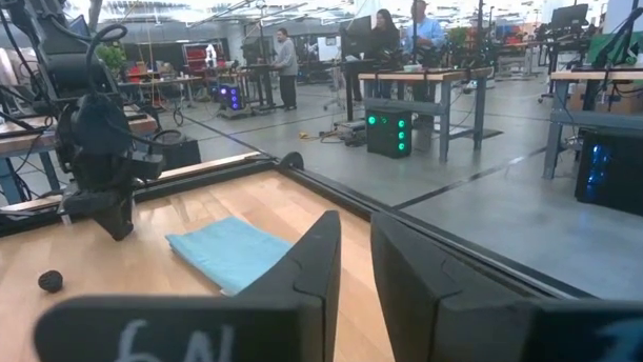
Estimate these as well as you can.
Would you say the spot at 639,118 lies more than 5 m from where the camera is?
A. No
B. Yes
A
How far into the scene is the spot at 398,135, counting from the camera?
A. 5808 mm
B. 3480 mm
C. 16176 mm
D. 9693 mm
B
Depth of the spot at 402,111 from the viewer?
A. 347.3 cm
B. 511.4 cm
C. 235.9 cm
A
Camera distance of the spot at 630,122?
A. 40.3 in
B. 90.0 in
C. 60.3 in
B
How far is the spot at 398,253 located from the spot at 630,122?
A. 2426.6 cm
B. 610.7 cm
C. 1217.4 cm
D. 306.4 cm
D
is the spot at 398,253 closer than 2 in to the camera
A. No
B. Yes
A
